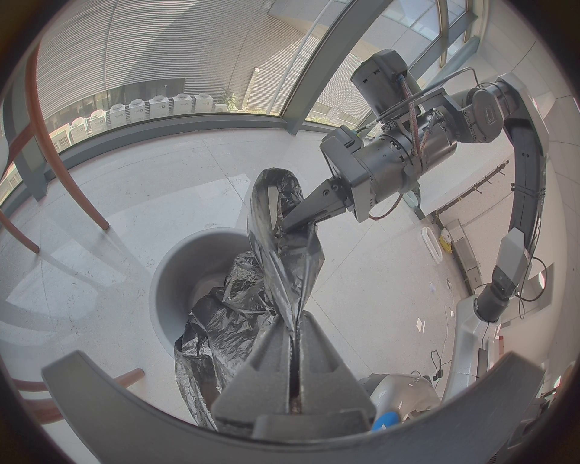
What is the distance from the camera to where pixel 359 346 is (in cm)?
52.0

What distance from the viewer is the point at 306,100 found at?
0.833 meters

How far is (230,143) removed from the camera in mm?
756

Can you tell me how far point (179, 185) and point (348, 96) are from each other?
1.654 metres

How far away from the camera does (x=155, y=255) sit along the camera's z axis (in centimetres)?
37.4

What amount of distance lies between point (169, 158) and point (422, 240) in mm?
2216

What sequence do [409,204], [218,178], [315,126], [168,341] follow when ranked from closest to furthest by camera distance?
[168,341] → [218,178] → [315,126] → [409,204]

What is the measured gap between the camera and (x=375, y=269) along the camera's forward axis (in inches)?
30.74

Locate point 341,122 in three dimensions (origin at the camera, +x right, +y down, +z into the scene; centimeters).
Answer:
(58.9, -125.0, 151.3)

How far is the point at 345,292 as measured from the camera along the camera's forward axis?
0.624 m

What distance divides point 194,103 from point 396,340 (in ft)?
5.166

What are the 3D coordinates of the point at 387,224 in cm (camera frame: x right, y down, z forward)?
(75.3, -5.8, 109.8)

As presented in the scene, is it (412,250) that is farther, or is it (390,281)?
(412,250)

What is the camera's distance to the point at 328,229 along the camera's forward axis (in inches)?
30.17

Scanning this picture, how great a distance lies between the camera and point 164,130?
1.746 ft

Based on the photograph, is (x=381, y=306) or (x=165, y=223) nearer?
(x=165, y=223)

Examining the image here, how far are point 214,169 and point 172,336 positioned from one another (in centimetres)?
65.0

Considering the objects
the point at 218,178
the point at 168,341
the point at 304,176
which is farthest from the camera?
the point at 304,176

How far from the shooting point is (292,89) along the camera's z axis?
0.828 m

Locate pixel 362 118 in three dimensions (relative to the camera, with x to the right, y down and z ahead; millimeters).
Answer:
(946, -1476, 1660)

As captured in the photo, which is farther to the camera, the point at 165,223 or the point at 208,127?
the point at 208,127

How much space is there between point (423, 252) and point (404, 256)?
0.538 meters

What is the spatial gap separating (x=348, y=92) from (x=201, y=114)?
1.322 m
